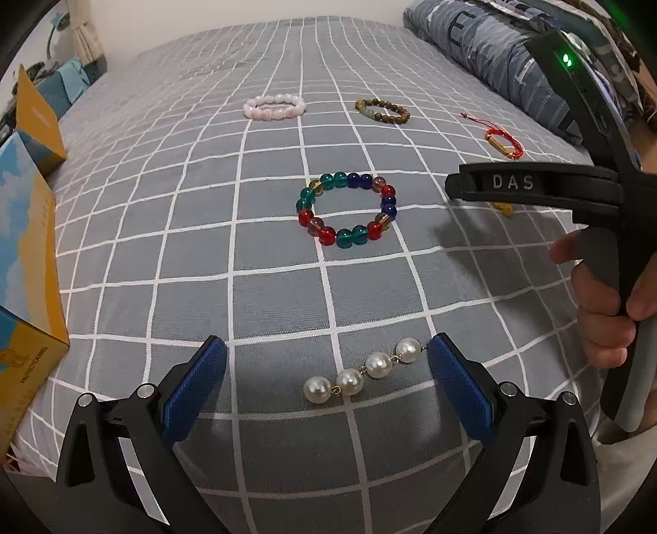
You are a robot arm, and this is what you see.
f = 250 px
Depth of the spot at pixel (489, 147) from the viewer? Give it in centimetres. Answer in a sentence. The depth of the spot at pixel (489, 147) is 22.3 cm.
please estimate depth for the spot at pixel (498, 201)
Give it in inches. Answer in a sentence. The camera is separated from the spot at pixel (498, 201) by 4.0 in.
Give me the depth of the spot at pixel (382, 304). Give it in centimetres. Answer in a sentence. Measured from the camera, the spot at pixel (382, 304) is 12.4 cm away.
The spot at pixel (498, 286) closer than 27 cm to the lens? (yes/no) yes
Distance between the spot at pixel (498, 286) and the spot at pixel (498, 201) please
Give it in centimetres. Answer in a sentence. The real-world distance between the spot at pixel (498, 286) and the spot at pixel (498, 201) is approximately 6.0 cm.
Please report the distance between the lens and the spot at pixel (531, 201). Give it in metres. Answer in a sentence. The camera sees the spot at pixel (531, 201) at a depth of 0.084 m.
